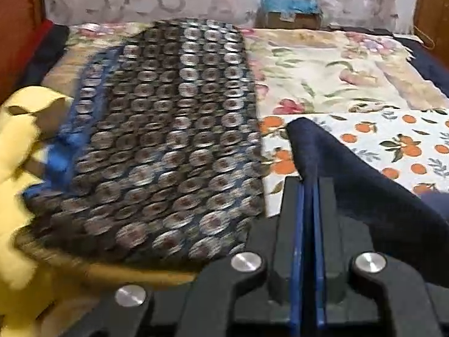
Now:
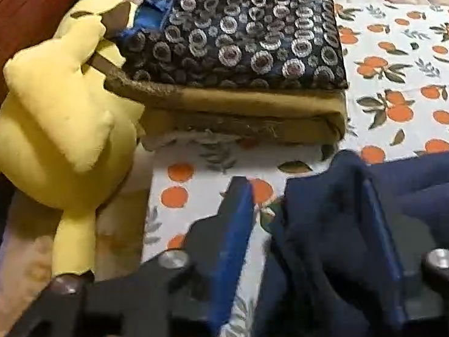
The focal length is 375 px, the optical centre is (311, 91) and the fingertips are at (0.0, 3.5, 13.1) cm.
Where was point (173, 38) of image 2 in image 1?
[73, 206]
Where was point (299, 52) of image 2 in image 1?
[211, 229]
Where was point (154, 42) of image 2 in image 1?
[52, 211]
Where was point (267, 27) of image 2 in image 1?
[182, 182]
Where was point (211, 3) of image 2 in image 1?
[127, 141]
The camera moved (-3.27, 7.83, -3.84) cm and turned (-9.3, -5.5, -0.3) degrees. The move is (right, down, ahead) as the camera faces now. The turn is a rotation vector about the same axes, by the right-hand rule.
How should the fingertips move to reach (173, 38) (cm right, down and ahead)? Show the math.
Match in image 1: (73, 206)
Lens distortion: too large to triangulate
Depth ≈ 25.8 cm
Right of the camera ≈ -10.1 cm
Down from the camera ≈ -3.9 cm
From the fingertips = (right, down, depth) - fingertips = (-10.1, -3.9, 25.8) - (0.0, 3.5, 13.1) = (-10.1, -7.4, 12.7) cm
If I closed now, would that point be between the fingertips? no
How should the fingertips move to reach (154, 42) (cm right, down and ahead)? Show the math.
Match in image 1: (52, 211)
Lens distortion: too large to triangulate
Depth ≈ 25.4 cm
Right of the camera ≈ -11.4 cm
Down from the camera ≈ -3.6 cm
From the fingertips = (right, down, depth) - fingertips = (-11.4, -3.6, 25.4) - (0.0, 3.5, 13.1) = (-11.4, -7.1, 12.3) cm
If I closed now, would that point be between the fingertips? no
